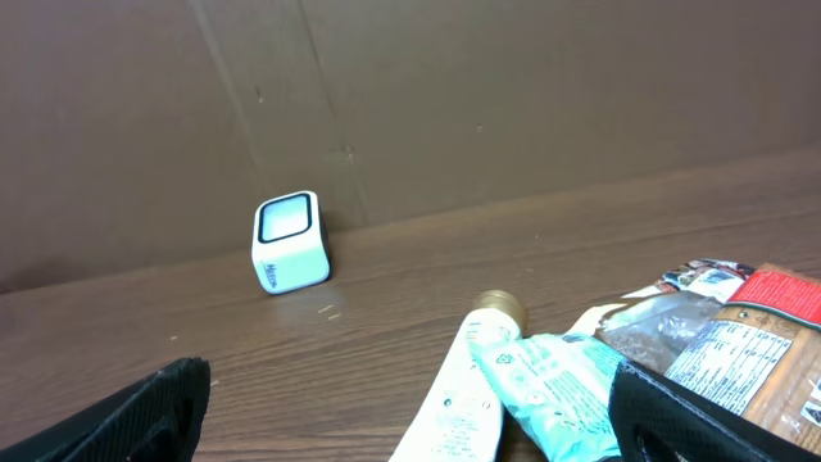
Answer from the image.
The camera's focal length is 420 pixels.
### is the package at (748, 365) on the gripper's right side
Yes.

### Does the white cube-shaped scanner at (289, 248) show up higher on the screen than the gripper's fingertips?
Yes.

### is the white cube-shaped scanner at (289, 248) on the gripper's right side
No.

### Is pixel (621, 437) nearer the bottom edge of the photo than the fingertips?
Yes.

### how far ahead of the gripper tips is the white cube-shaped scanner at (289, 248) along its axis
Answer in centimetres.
38.7 cm.

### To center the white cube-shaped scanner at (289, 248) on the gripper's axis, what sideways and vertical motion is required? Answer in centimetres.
Left by 14.9 cm / down by 16.4 cm.

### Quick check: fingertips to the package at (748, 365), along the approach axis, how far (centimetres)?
10.7 cm.

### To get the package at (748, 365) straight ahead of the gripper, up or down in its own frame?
Down.

